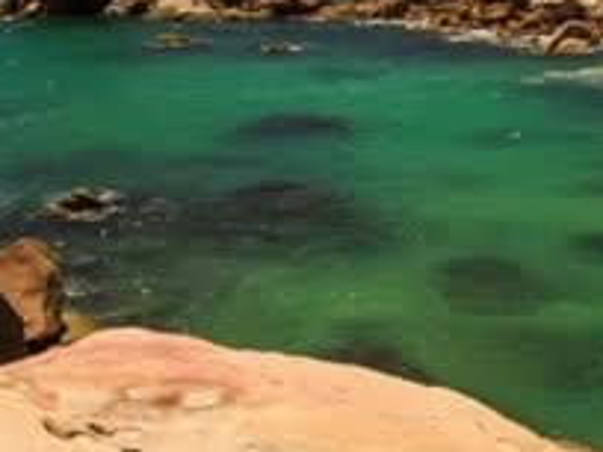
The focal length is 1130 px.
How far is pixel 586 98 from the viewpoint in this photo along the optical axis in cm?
3841

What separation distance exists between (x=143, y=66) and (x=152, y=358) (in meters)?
39.6

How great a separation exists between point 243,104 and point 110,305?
804 inches

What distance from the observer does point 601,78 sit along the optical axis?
1674 inches

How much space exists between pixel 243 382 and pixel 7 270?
850cm

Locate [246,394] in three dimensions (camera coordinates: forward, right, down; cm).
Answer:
(908, -42, 134)

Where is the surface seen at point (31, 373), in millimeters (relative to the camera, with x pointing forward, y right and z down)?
(9548, -2177, 1212)

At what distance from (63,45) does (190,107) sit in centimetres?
1889

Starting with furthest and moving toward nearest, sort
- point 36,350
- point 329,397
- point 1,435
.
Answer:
point 36,350 → point 329,397 → point 1,435

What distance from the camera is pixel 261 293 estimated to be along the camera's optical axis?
19833 mm

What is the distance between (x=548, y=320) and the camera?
18.2 meters

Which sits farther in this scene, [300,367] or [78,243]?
[78,243]

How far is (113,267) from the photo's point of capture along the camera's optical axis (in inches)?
851

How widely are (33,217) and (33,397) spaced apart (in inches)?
656

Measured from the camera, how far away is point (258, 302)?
63.7 feet

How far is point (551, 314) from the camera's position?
18.4m

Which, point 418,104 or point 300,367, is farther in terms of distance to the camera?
point 418,104

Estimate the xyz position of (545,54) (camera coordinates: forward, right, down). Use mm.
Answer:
(48826, 10641, -7495)

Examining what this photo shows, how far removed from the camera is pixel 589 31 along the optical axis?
52.0 meters

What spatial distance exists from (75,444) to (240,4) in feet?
206

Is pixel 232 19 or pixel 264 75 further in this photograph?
pixel 232 19

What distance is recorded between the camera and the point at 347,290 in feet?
65.1

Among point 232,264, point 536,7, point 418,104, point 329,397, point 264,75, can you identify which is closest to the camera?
point 329,397
